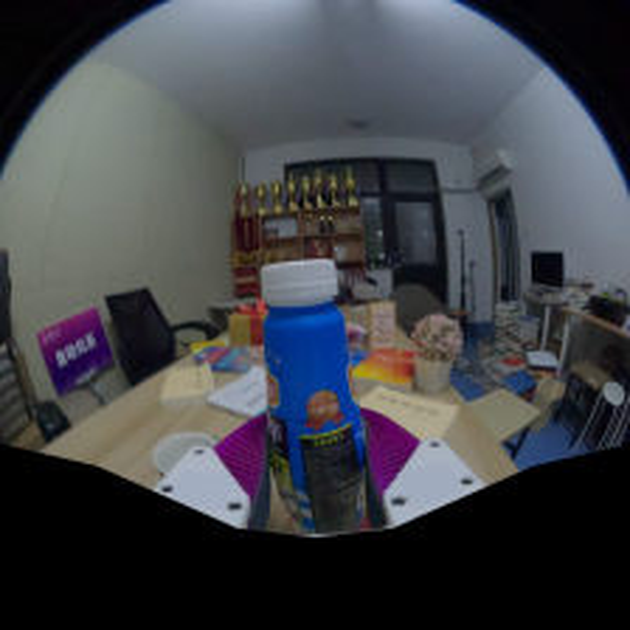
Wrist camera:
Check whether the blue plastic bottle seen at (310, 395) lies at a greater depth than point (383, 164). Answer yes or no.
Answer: No
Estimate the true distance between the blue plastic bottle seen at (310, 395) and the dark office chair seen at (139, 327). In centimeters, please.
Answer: 167.8 cm
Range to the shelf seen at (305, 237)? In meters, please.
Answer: 3.258 m
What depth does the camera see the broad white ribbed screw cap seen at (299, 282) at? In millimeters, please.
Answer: 96 mm
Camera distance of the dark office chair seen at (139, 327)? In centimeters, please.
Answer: 130.3 cm
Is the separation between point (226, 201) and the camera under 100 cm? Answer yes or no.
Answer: No
